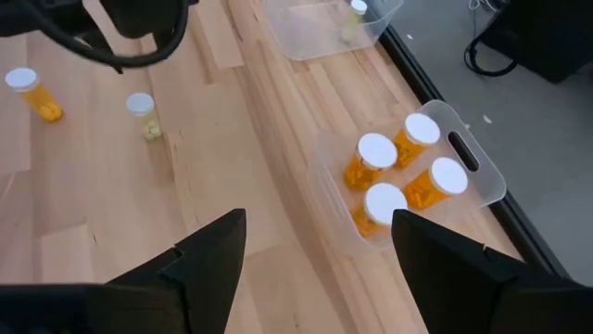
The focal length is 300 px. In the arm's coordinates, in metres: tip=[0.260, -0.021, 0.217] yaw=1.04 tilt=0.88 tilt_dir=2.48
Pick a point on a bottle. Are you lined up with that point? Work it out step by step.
Bottle: at (141, 102)
Going straight down, the gripper lands at: (269, 297)
Error right in the image ≈ -0.152 m
Error up in the image ≈ 0.180 m
Image right, in the arm's axes = (cos(yaw), sin(yaw)) = (cos(1.04), sin(1.04)) = (0.506, 0.862)
Image up, in the arm's axes = (-sin(yaw), cos(yaw)) = (-0.862, 0.506)
Move = error right * image right + error up * image up = -0.152 * (0.506, 0.862) + 0.180 * (-0.862, 0.506) = (-0.232, -0.040) m
Target = tip + move = (0.260, -0.021) + (-0.232, -0.040) = (0.028, -0.061) m
Distance to move = sqrt((-0.232)^2 + (-0.040)^2) = 0.235 m
Lined up (within 0.02 m)? 0.235 >= 0.02, so no
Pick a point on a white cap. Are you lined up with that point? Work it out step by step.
White cap: at (384, 198)
Going straight down, the gripper lands at: (269, 297)
Error right in the image ≈ 0.108 m
Error up in the image ≈ 0.090 m
Image right, in the arm's axes = (cos(yaw), sin(yaw)) = (cos(1.04), sin(1.04)) = (0.506, 0.862)
Image up, in the arm's axes = (-sin(yaw), cos(yaw)) = (-0.862, 0.506)
Move = error right * image right + error up * image up = 0.108 * (0.506, 0.862) + 0.090 * (-0.862, 0.506) = (-0.023, 0.139) m
Target = tip + move = (0.260, -0.021) + (-0.023, 0.139) = (0.237, 0.118) m
Distance to move = sqrt((-0.023)^2 + 0.139^2) = 0.141 m
Lined up (within 0.02 m)? 0.141 >= 0.02, so no
